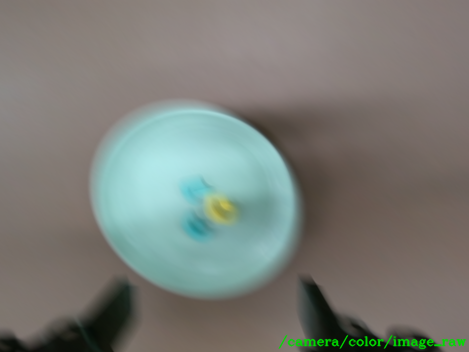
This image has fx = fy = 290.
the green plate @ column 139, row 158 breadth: 195 mm
